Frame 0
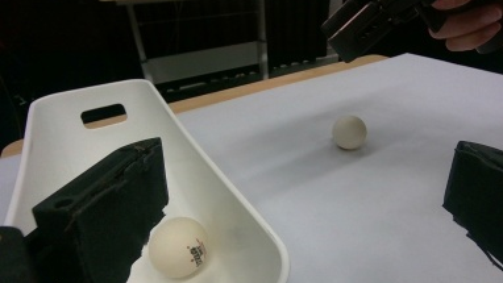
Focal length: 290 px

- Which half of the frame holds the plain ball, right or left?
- right
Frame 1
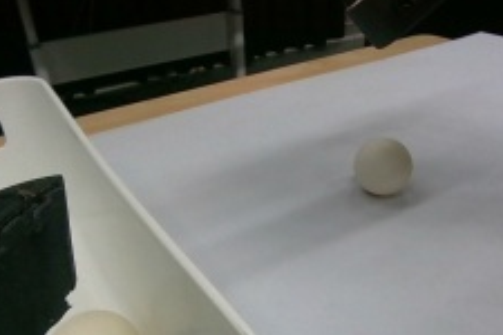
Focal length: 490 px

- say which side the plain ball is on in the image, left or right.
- right
